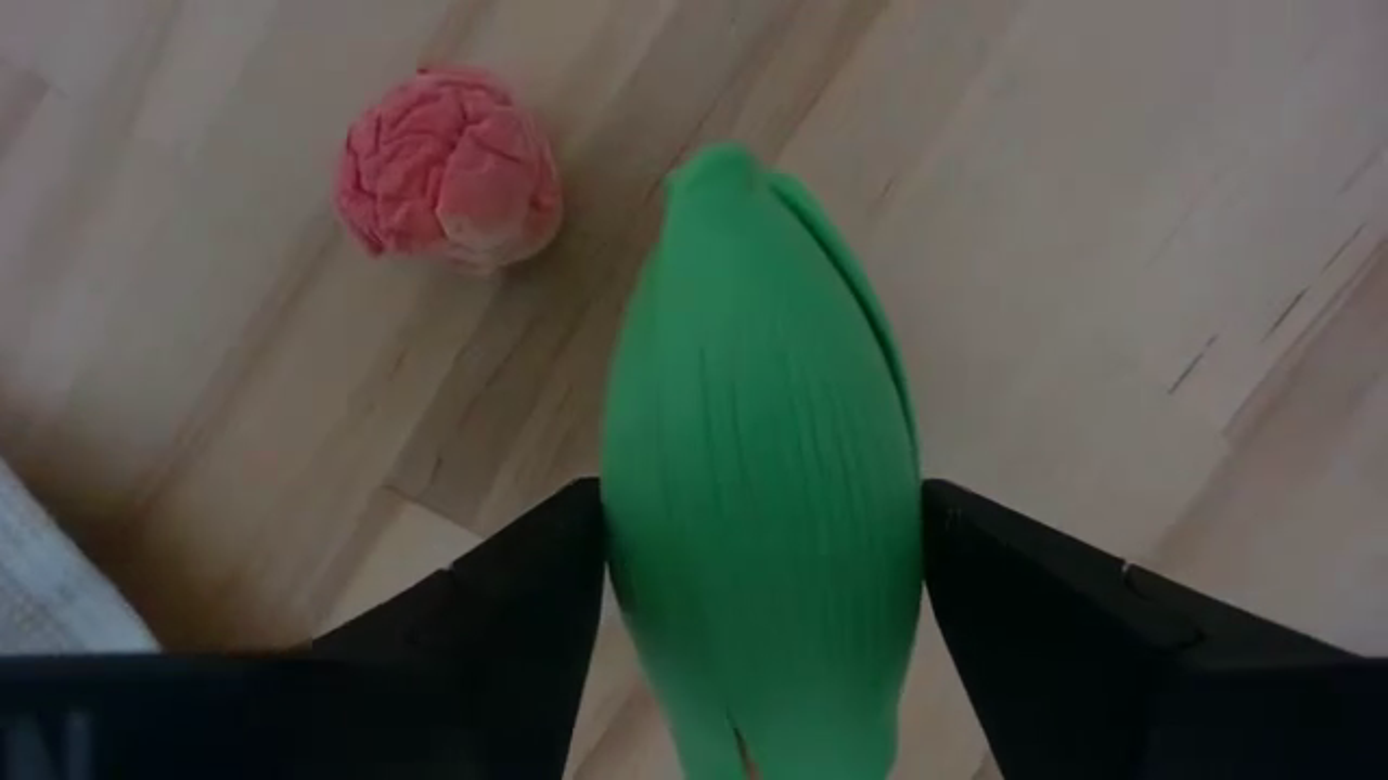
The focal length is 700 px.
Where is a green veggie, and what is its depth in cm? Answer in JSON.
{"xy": [757, 458], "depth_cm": 8.7}
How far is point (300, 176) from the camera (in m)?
0.11
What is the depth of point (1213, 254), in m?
0.14
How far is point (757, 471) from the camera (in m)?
0.09
